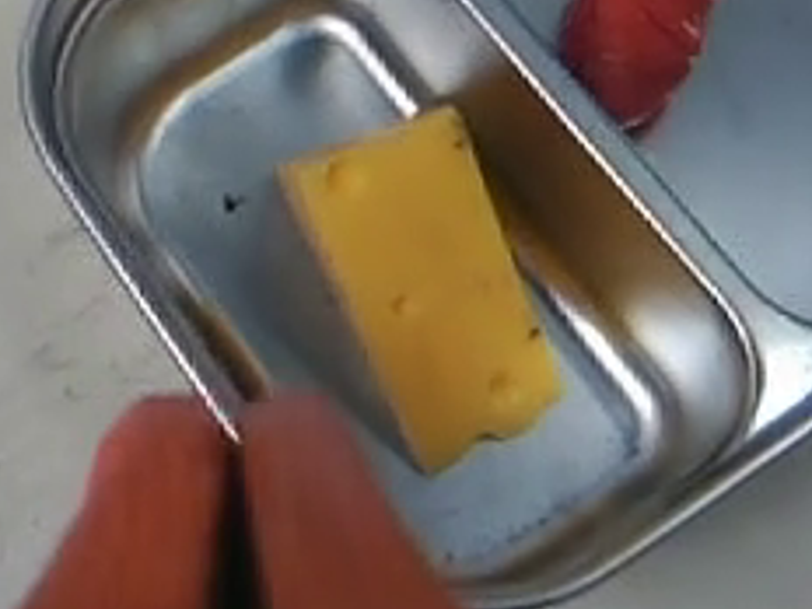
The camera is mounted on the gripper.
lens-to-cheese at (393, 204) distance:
328 mm
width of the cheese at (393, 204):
34 mm
